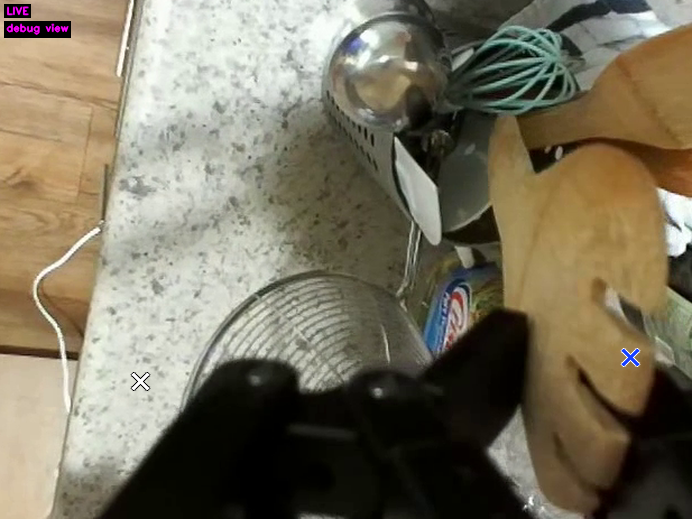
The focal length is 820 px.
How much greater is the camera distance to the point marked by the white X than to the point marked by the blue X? Around 0.535 m, I think.
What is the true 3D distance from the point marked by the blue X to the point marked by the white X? They're about 0.579 m apart.
